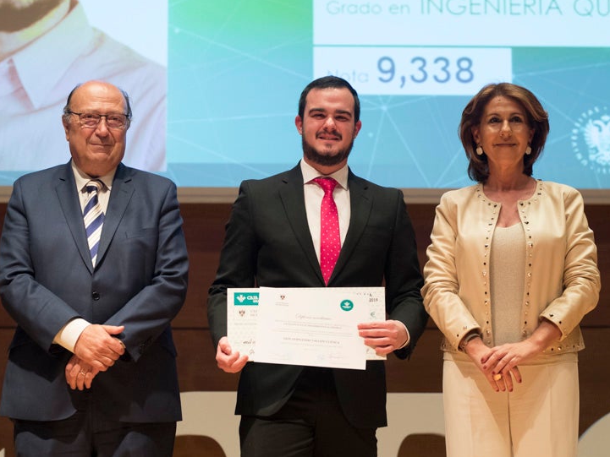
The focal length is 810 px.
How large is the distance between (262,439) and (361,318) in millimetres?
460

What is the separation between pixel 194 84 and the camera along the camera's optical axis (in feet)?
11.6

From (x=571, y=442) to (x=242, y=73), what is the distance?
207 centimetres

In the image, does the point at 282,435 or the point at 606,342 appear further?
the point at 606,342

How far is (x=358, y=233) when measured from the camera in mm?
2479

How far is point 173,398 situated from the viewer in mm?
2453

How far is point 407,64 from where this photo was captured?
355 centimetres

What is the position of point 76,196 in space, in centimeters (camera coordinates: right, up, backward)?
(-71, 10, -254)

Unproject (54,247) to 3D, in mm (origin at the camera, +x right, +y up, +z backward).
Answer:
(-748, -58, -2443)

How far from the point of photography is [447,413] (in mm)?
2422

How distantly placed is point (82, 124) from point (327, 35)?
137 cm

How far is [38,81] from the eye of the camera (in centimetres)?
352

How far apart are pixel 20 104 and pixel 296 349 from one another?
6.20 feet

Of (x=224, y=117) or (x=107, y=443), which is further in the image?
(x=224, y=117)

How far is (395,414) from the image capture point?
3633 mm

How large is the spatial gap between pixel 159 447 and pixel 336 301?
2.29ft

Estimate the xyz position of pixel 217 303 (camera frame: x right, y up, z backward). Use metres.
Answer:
(-0.26, -0.23, -2.47)

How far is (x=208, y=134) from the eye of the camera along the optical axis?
3.52m

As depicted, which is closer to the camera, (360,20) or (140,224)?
(140,224)

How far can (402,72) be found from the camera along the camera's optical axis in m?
3.55

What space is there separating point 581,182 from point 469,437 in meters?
1.60
